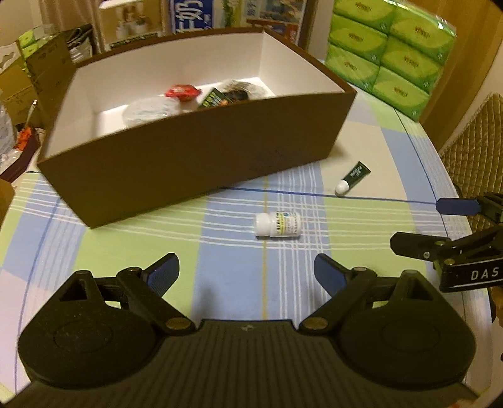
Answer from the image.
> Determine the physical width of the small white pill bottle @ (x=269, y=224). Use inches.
1.0 inches.
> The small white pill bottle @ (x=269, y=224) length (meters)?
0.049 meters.
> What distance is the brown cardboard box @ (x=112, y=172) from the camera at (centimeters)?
18.7 centimeters.
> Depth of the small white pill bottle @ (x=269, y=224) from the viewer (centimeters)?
23.5 centimeters.
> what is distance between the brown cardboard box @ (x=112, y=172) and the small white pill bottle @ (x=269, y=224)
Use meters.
0.161 meters.
